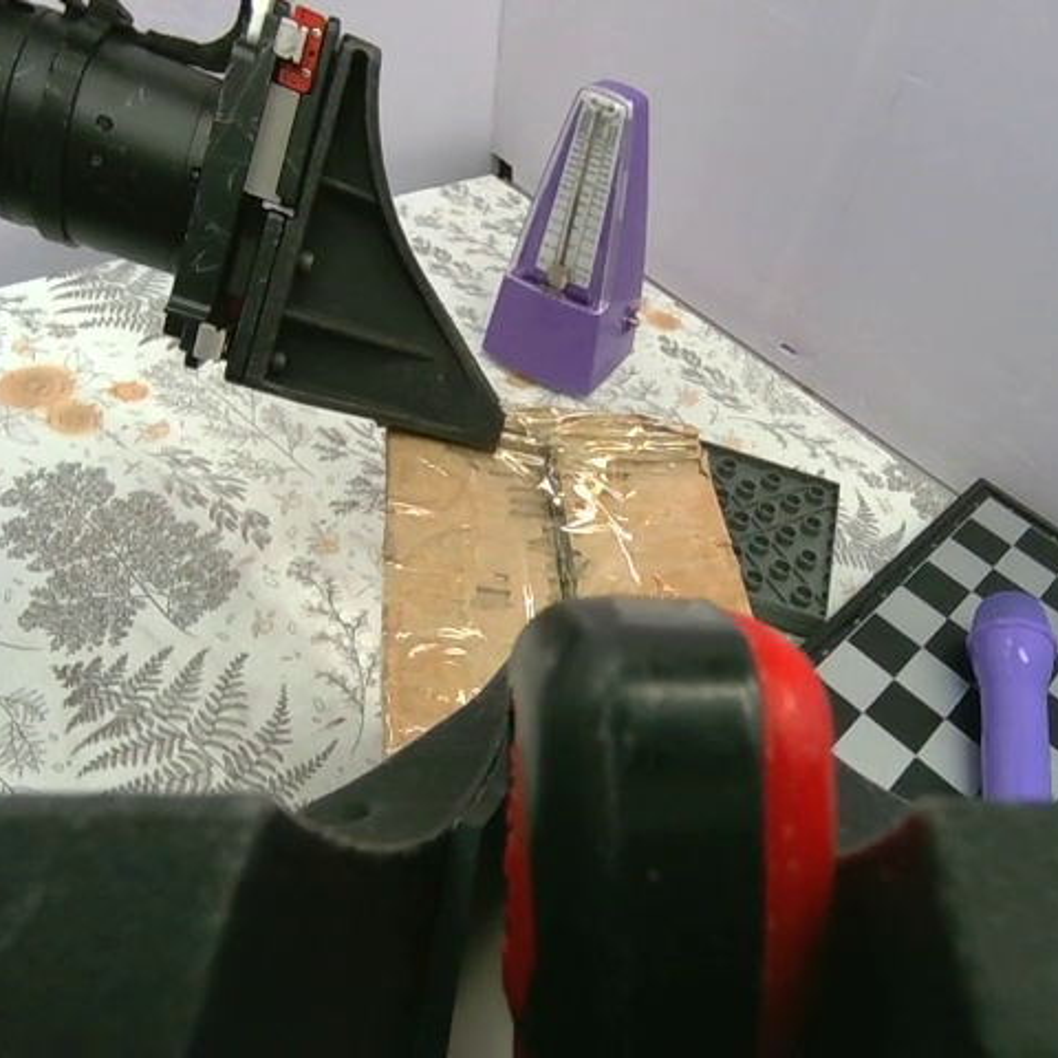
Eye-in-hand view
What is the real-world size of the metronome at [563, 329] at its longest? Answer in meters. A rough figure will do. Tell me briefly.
Physically, the metronome at [563, 329] is about 0.21 m in length.
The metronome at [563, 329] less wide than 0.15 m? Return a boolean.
true
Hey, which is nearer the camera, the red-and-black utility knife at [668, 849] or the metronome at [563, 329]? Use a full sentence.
Out of the red-and-black utility knife at [668, 849] and the metronome at [563, 329], closest to the camera is the red-and-black utility knife.
